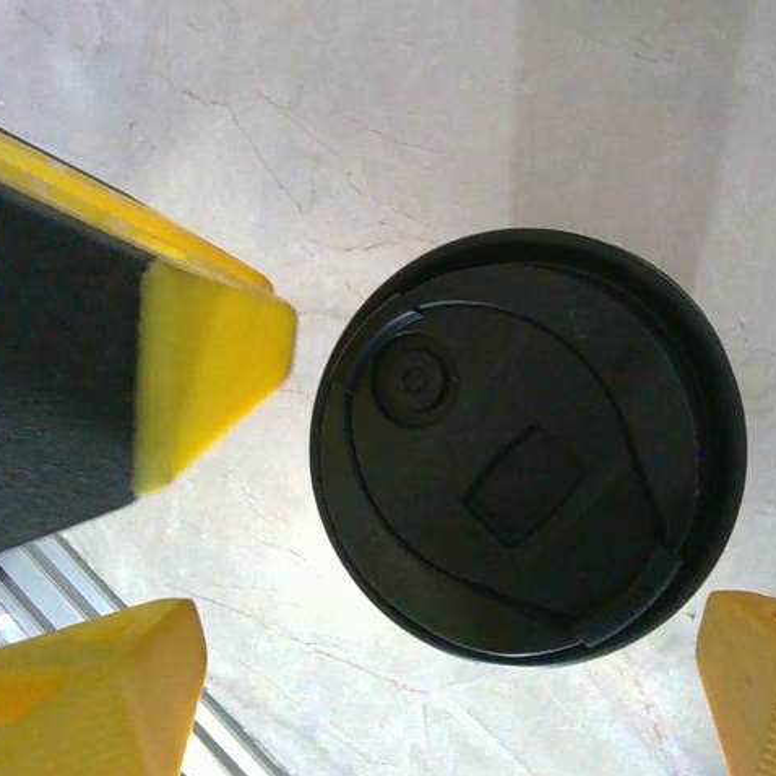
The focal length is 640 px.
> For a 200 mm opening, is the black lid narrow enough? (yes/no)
yes
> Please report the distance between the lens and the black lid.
around 115 mm
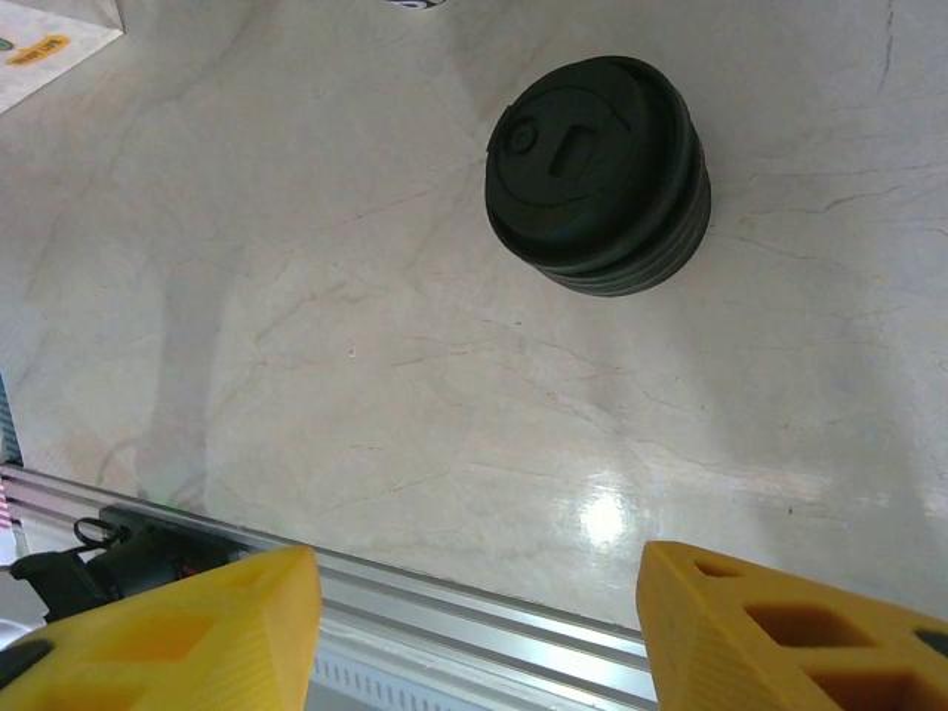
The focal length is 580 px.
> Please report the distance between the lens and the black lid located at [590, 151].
around 219 mm
